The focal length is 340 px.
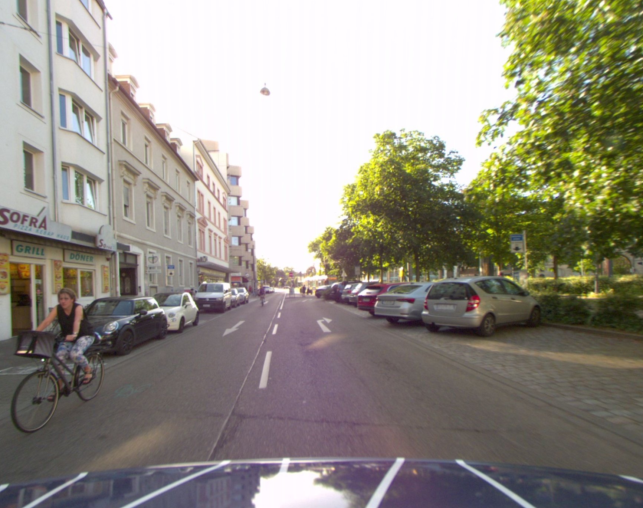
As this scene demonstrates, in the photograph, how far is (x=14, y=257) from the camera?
31.3 ft

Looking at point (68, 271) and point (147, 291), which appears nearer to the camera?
point (68, 271)

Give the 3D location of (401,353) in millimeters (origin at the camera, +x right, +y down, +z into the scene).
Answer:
(1879, 2442, 8218)

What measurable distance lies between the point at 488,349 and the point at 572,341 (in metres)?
2.56

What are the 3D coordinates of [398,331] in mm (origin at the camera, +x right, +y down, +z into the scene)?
(2556, 2678, 11705)

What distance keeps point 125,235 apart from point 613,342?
63.6 feet

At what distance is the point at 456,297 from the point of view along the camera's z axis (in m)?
10.9

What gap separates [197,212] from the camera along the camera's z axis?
31.8 metres

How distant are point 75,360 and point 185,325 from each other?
8455 mm

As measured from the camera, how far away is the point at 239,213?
215ft

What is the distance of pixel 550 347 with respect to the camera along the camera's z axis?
846cm

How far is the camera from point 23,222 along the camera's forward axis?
28.6 feet

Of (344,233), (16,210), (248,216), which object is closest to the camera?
(16,210)

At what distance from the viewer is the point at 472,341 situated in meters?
9.39

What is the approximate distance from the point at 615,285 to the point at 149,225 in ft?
96.9

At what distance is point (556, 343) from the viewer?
8.87 m

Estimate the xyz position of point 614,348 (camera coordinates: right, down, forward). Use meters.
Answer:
(6.53, 2.17, 8.17)

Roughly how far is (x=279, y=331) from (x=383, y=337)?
12.1 ft

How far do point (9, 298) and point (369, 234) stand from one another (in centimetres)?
1643

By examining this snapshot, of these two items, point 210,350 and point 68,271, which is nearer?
point 210,350

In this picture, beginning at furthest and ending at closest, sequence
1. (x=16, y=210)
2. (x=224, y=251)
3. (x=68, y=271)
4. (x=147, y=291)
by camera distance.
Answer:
(x=224, y=251)
(x=147, y=291)
(x=68, y=271)
(x=16, y=210)

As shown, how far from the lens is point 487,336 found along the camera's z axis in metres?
8.83

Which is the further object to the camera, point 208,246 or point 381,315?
point 208,246
